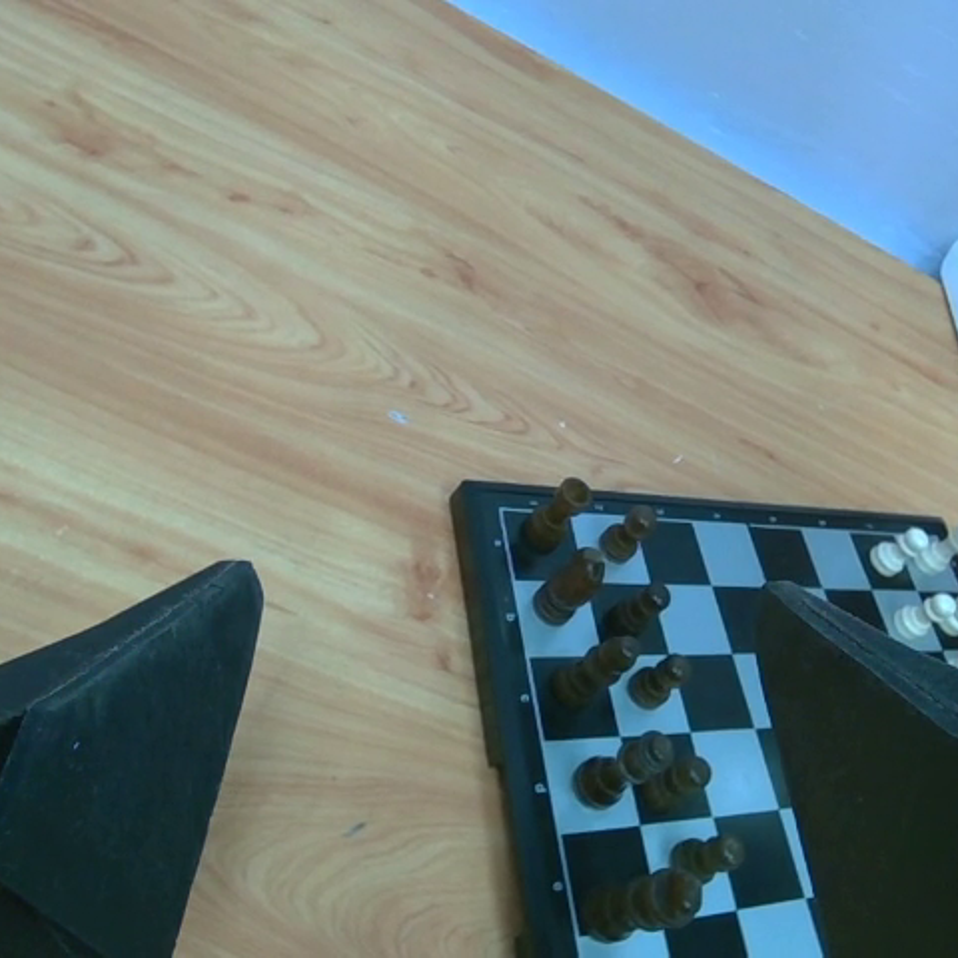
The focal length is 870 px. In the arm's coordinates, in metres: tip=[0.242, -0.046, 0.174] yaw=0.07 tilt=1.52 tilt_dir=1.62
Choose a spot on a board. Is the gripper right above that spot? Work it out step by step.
Board: at (795, 549)
Where the gripper would land: (302, 830)
Offset right in the picture ≈ 0.207 m
Offset up in the picture ≈ 0.147 m
Picture right, in the arm's axes = (cos(yaw), sin(yaw)) = (cos(0.07), sin(0.07)) = (0.998, 0.070)
Picture up, in the arm's axes = (-sin(yaw), cos(yaw)) = (-0.070, 0.998)
Move = offset right × picture right + offset up × picture up = 0.207 × (0.998, 0.070) + 0.147 × (-0.070, 0.998) = (0.196, 0.161) m
Target = tip + move = (0.242, -0.046) + (0.196, 0.161) = (0.438, 0.115) m
Distance to move = √(0.196² + 0.161²) = 0.254 m
Lined up (within 0.02 m)? 0.254 ≥ 0.02, so no
